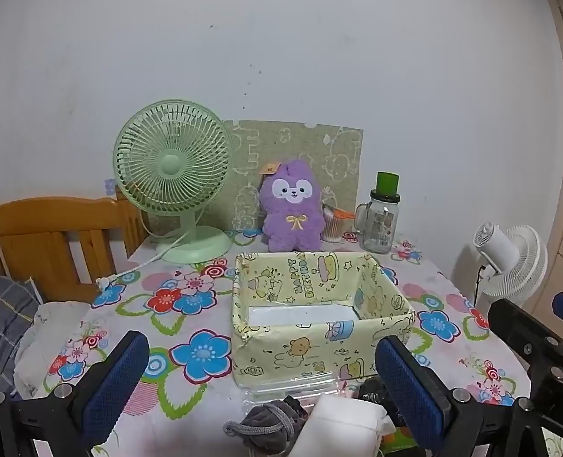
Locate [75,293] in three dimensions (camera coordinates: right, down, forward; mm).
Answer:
(-688, 201, 699)

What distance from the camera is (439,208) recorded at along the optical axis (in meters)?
0.750

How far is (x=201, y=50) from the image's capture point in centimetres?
54.2

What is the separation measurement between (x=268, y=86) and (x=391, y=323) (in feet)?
1.892

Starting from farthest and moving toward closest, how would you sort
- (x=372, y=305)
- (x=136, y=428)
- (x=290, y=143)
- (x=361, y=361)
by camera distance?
1. (x=290, y=143)
2. (x=372, y=305)
3. (x=361, y=361)
4. (x=136, y=428)

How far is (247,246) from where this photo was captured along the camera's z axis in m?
0.624

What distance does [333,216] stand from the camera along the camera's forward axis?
0.643 m

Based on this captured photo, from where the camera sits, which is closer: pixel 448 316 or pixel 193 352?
pixel 193 352

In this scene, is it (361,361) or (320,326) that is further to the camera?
(361,361)

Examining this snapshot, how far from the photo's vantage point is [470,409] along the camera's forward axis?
4.9 cm

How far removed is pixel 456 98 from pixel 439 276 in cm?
54.4

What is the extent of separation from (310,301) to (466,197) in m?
0.703

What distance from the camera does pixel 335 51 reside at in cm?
57.4

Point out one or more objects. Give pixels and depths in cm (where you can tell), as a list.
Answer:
- purple plush (293, 207): 58.8 cm
- green desk fan (174, 172): 42.4 cm
- white pouch (340, 439): 17.0 cm
- grey drawstring bag (269, 426): 18.6 cm
- glass jar (382, 220)
- yellow cartoon-print fabric box (302, 353): 24.3 cm

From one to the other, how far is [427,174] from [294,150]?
0.400 meters

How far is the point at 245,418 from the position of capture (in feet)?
0.685

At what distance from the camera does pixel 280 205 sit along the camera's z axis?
0.591 metres

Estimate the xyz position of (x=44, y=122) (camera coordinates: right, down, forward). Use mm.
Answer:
(-680, -339, 525)
